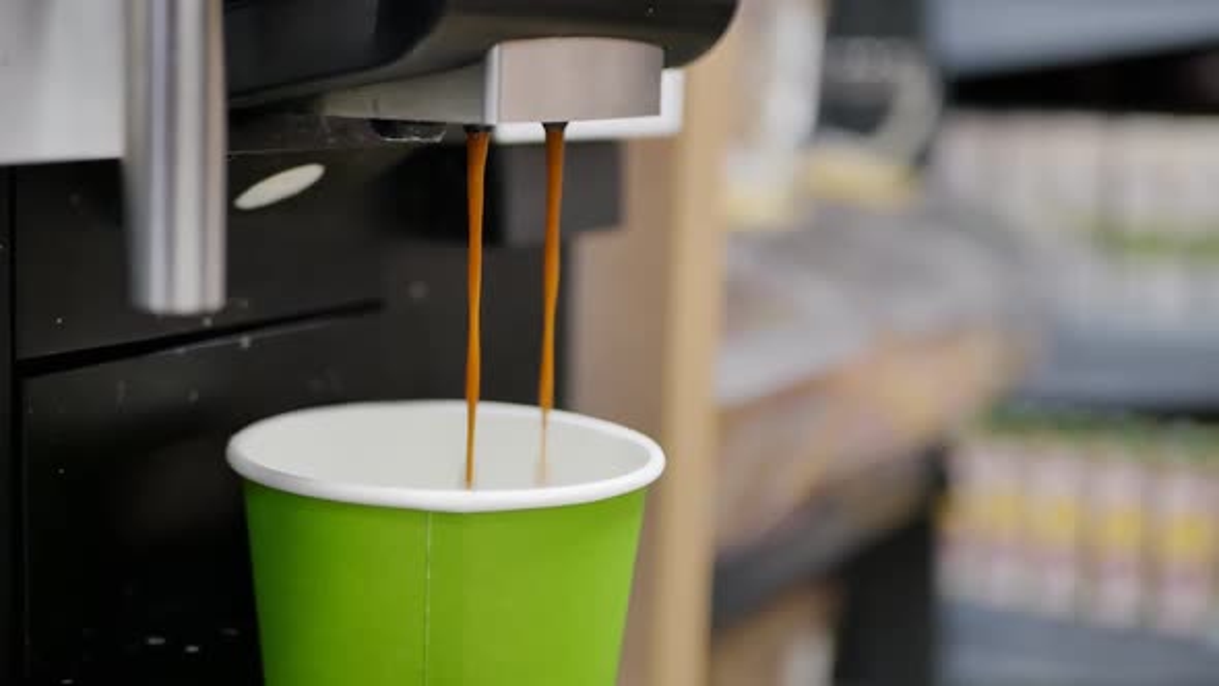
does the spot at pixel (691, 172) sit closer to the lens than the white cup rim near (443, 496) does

Nope

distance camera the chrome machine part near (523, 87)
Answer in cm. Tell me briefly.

The chrome machine part near (523, 87) sits 48.1 centimetres from the camera.

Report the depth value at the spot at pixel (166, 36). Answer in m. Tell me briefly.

The spot at pixel (166, 36) sits 0.437 metres from the camera.

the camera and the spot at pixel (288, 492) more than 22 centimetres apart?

Yep

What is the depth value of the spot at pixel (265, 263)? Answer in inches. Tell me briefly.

From the lens, the spot at pixel (265, 263) is about 23.2 inches away.

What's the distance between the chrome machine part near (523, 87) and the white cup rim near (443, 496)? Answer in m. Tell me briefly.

Straight-line distance, the chrome machine part near (523, 87) to the white cup rim near (443, 496): 0.077 metres.

